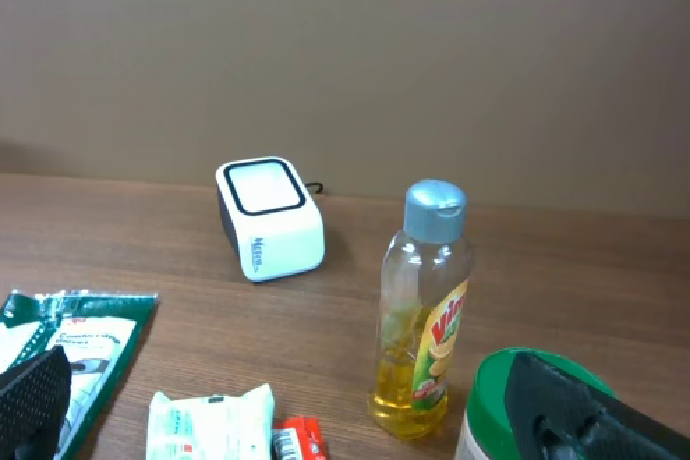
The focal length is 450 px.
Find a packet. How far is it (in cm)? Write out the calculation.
Location: (213, 427)
Opposite edges: (148, 421), (271, 421)
Span in the image = 271 - 148 = 123 px
Real span ~ 7.5 cm
Depth = focal length * real span / span in the image = 450 * 7.5 / 123 = 27.4 cm
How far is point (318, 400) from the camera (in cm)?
31.6
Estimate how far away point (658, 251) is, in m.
0.488
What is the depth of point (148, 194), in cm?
65.0
